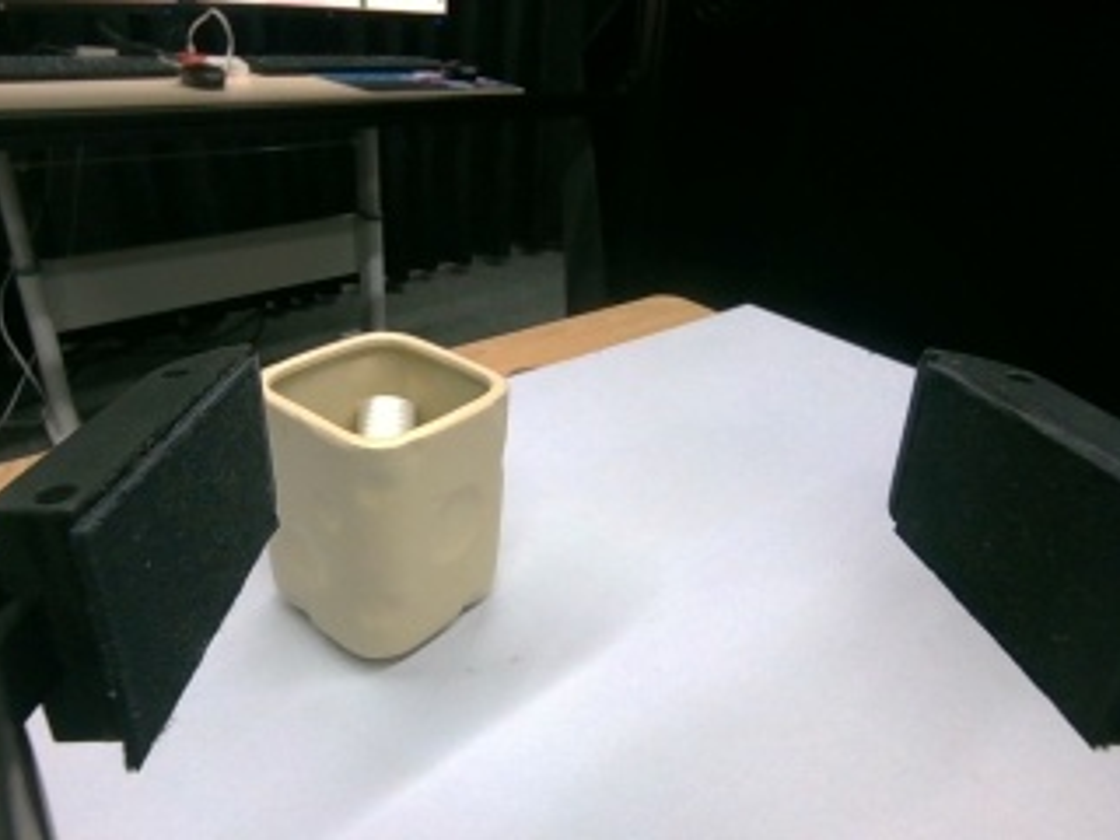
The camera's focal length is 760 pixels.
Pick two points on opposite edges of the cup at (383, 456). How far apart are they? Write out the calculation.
Physical size ≈ 13.7 cm
Edge pixels: (383, 334), (383, 659)
Size in the image = 659 - 334 = 325 px
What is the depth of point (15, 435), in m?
1.632
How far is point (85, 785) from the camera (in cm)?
25.8
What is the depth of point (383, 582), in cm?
28.6
